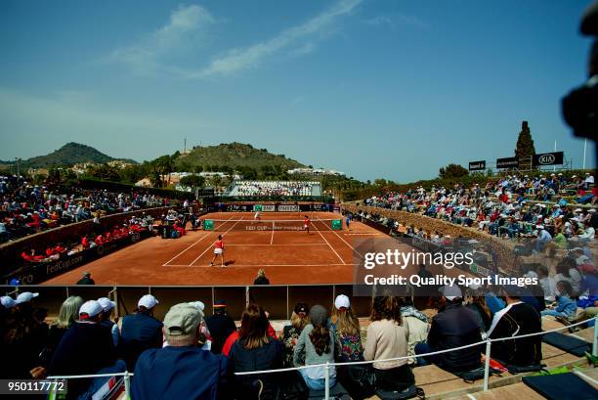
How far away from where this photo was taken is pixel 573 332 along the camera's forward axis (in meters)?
8.05

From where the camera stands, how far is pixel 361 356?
5480mm

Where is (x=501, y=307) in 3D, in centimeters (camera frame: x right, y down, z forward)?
(420, 222, 690)

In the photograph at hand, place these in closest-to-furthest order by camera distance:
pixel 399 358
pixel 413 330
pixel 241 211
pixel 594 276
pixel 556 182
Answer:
pixel 399 358
pixel 413 330
pixel 594 276
pixel 556 182
pixel 241 211

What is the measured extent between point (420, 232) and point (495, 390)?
2301cm

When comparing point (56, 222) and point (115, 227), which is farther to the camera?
point (115, 227)

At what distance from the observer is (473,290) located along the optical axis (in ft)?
26.8

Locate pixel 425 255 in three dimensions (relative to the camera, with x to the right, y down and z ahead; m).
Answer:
(7.71, 3.39, 20.31)

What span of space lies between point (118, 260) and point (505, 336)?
79.0 feet

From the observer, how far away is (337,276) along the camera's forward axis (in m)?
19.8

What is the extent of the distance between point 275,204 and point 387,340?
5390cm

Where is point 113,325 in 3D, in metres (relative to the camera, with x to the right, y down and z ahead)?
(-3.34, 2.26, 6.02)

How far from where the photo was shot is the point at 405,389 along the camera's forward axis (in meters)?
5.25

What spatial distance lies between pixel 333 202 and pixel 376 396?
59870 mm

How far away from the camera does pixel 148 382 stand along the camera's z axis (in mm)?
2457

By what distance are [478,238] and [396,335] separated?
2116cm

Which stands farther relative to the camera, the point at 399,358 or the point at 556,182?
the point at 556,182

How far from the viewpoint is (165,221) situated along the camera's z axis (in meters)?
37.0

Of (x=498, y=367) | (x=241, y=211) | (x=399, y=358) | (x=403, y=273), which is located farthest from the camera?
(x=241, y=211)

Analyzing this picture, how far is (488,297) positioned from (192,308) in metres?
6.45

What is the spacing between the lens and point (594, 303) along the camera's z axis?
945 cm

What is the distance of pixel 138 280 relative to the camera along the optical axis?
1894 centimetres

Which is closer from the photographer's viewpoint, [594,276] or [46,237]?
[594,276]
